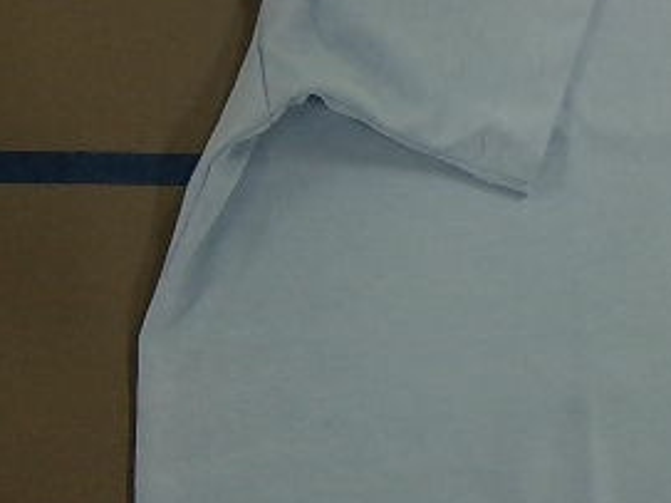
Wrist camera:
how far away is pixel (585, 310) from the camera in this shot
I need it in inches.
approx. 14.7 in
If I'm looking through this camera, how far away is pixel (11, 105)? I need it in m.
approx. 0.365 m
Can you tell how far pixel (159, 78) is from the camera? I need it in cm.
approx. 37.2 cm
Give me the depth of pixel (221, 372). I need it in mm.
approx. 356 mm
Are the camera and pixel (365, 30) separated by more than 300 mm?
yes
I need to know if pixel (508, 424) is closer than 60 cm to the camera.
yes
